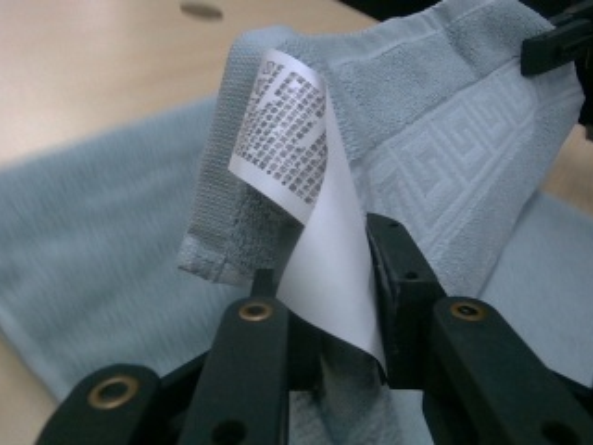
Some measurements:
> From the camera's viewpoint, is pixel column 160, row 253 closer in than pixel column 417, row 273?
nope
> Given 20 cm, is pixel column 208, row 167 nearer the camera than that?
yep
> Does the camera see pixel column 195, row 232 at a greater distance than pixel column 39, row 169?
nope
